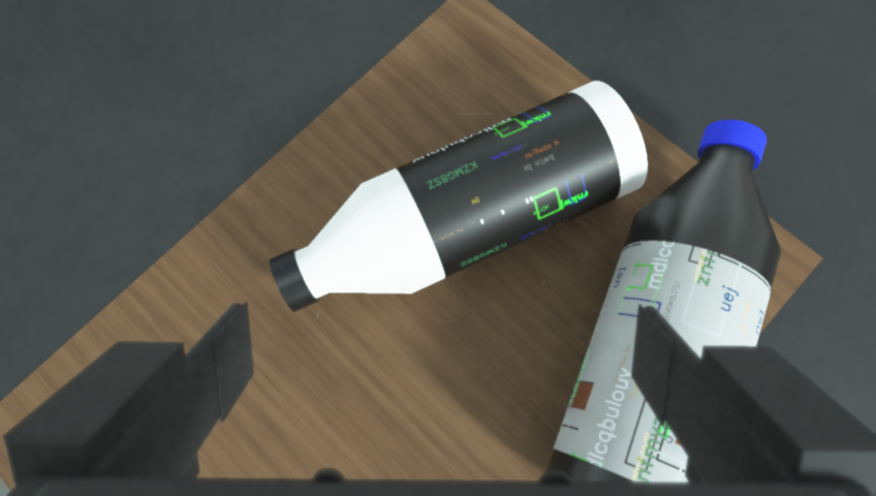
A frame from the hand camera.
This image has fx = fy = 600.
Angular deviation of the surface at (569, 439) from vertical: 23 degrees
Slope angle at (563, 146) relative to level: 9 degrees
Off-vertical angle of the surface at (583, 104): 68 degrees
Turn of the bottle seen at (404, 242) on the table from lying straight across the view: 25 degrees
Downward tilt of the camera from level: 73 degrees
